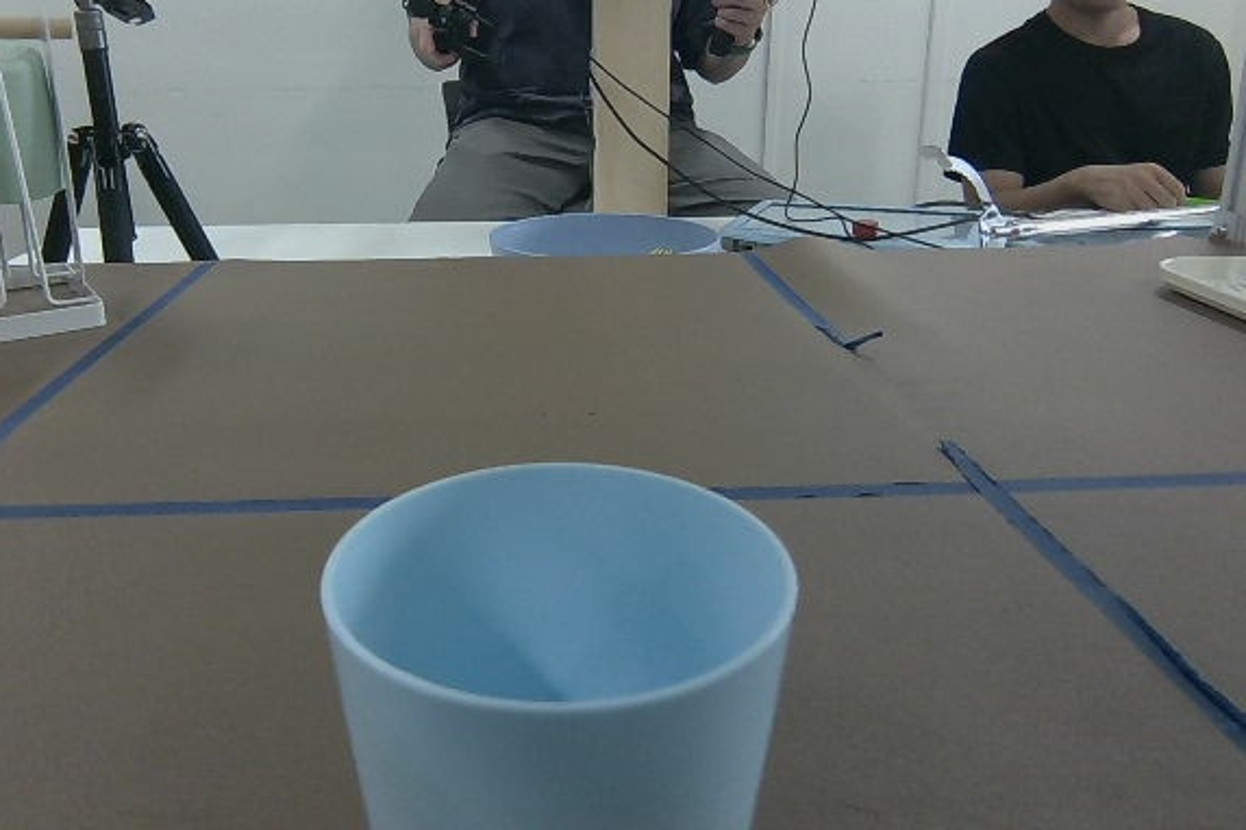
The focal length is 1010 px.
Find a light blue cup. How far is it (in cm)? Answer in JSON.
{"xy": [562, 646], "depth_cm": 20.5}
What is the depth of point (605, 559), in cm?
20.2
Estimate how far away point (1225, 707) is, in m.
0.26
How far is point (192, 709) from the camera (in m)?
0.27
